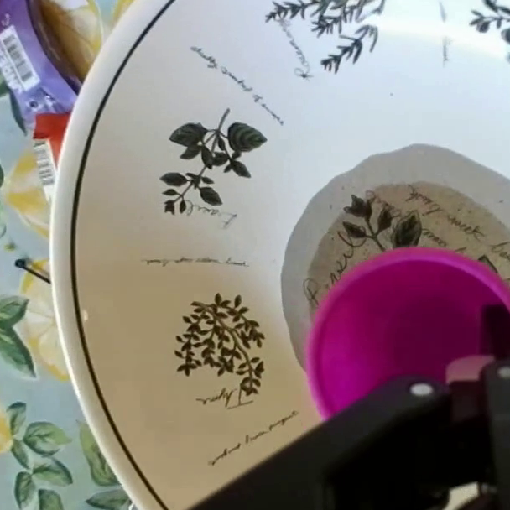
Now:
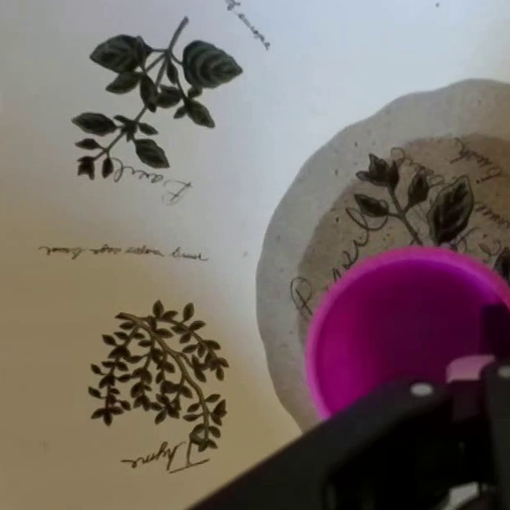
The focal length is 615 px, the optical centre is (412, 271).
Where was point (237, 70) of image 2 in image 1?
[263, 139]
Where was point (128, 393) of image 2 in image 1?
[200, 355]
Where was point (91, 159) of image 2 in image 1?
[172, 202]
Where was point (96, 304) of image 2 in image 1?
[178, 297]
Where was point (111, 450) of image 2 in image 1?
[190, 392]
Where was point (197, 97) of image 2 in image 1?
[238, 158]
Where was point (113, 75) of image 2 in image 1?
[184, 148]
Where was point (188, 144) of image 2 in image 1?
[233, 189]
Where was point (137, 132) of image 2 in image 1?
[200, 183]
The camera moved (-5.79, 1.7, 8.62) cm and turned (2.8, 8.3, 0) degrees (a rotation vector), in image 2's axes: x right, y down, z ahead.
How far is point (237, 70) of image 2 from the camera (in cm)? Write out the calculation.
Same point in image 1: (263, 139)
Lens distortion: small
Corrected for the turn = (263, 139) rotated by (-2.8, -8.3, 0) degrees = (166, 165)
Disparity in y = 165 − 70 = 95 px
Pixels from centre = 165 − 271 = -106 px
Depth = (focal length × move down − pixels from centre × move ahead) / disparity = (615 × 1.7 − (-106) × 8.62) / 95 = (1045.5 − (-913.72)) / 95 = 1959.22 / 95 = 20.6 cm
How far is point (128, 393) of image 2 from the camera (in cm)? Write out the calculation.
Same point in image 1: (200, 355)
Lens distortion: small
Corrected for the turn = (200, 355) rotated by (-2.8, -8.3, 0) degrees = (92, 392)
Disparity in x = 92 − 128 = -36 px
Pixels from centre = 92 − 412 = -320 px
Depth = (focal length × move right − pixels from centre × move ahead) / disparity = (615 × (-5.79) − (-320) × 8.62) / (-36) = (-3560.85 − (-2758.4)) / (-36) = -802.45 / (-36) = 22.3 cm
